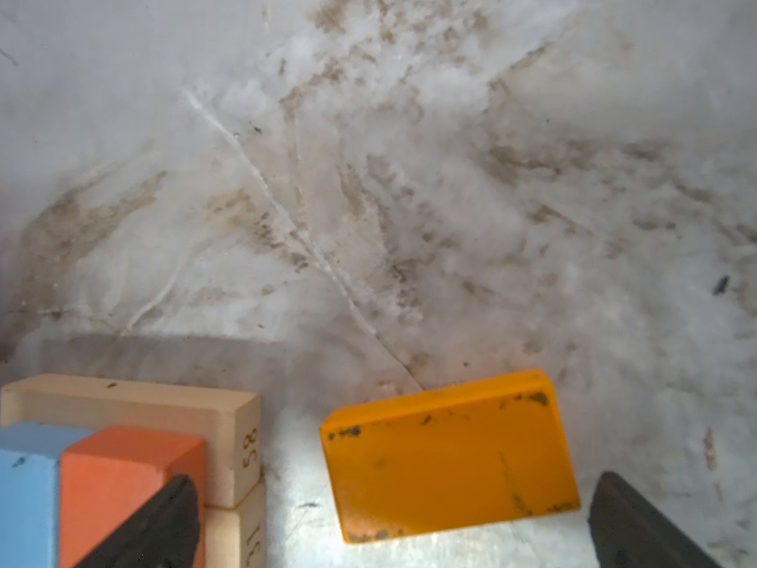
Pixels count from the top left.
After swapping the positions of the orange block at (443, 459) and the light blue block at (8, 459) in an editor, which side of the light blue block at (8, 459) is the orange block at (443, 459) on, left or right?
left
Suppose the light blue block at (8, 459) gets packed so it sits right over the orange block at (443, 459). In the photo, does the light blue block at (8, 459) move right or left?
right
